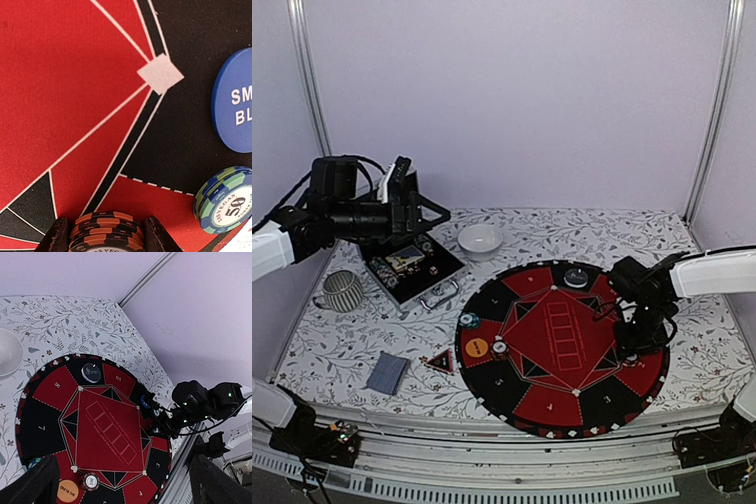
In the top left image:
Input: Compared with the jaws, is the blue SMALL BLIND button at (251, 100) on the left or the right? Answer in a sentence.
Output: To line up with the blue SMALL BLIND button at (251, 100), the gripper must shift right.
Input: Give me the range from the camera to the blue SMALL BLIND button at (251, 100). No need to be exact. Answer in a sentence.
Output: The photo places the blue SMALL BLIND button at (251, 100) at a depth of 64 mm.
